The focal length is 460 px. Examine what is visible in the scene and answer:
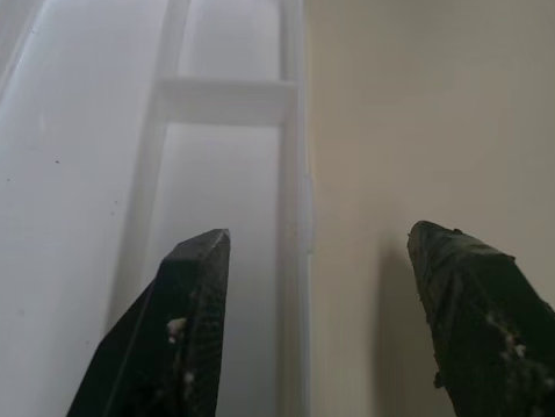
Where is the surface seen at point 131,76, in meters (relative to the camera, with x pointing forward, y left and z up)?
(0.143, 0.045, 0.041)

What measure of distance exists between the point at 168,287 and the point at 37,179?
0.219ft

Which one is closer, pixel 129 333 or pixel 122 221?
pixel 129 333

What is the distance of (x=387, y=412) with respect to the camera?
0.339ft

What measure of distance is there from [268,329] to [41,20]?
0.125m

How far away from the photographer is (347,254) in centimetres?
12.3

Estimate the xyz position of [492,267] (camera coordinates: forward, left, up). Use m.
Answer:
(0.076, -0.036, -0.010)

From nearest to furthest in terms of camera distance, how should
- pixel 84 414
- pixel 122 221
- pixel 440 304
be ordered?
pixel 84 414 < pixel 440 304 < pixel 122 221

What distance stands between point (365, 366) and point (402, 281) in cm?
2.4

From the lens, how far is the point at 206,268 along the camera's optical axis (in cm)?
8.7

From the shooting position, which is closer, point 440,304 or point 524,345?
point 524,345

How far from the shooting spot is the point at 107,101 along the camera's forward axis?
0.138m

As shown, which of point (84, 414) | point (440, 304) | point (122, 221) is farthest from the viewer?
point (122, 221)

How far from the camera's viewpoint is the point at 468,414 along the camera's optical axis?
0.249ft

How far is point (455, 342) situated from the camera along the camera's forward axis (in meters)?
0.081

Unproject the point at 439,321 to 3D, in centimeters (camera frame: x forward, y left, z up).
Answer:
(9.2, -3.2, -2.2)

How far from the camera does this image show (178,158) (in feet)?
0.430

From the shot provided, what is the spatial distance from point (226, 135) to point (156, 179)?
2.5 centimetres

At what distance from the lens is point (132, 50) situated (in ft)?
0.488

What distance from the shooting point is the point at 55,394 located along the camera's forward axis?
100 millimetres

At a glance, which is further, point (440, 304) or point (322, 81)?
point (322, 81)

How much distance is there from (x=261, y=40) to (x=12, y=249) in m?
0.099

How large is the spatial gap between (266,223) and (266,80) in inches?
1.97
